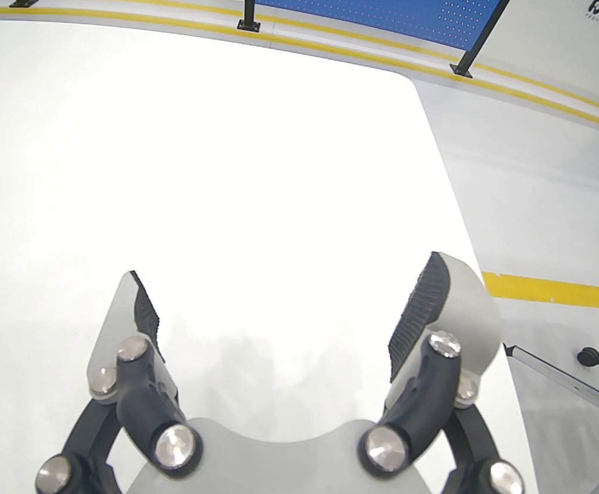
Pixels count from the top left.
Query: How far away from the viewer does the point at x=19, y=348 sit, in millimetres? A rough figure will do. Format: JSON
Result: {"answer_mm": 156}
Query: Looking at this photo, what's the depth of the point at x=301, y=18, in millimetres? A rough figure will do. Format: JSON
Result: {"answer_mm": 1781}
Query: The point at x=499, y=412 — depth, in millimetres? A rough figure will do. Format: JSON
Result: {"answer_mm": 187}
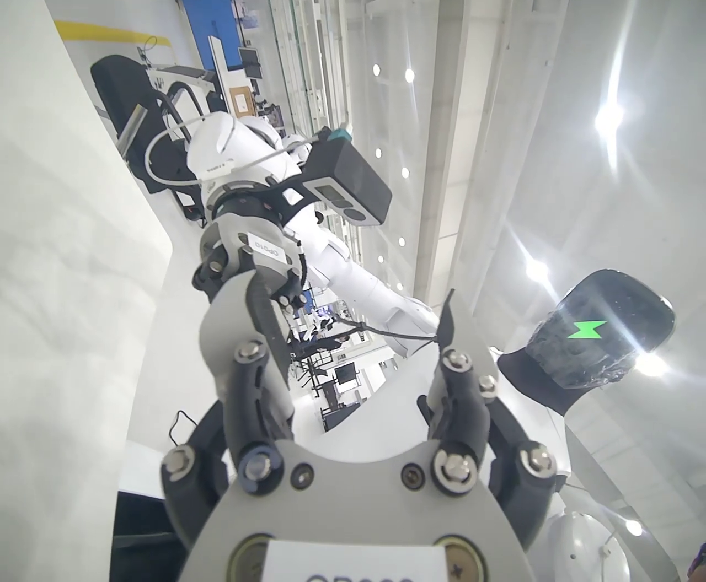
Query: How far away from the viewer does the point at x=618, y=193 sit, in millimetres? A rough figure will do. Format: JSON
Result: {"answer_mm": 2539}
Query: Looking at this photo, what's the depth of the point at x=233, y=81, in millimetres? A rough figure will do. Format: JSON
Result: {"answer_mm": 2006}
Query: The point at x=106, y=271 — depth, in millimetres? A rough figure will do. Format: JSON
Result: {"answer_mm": 355}
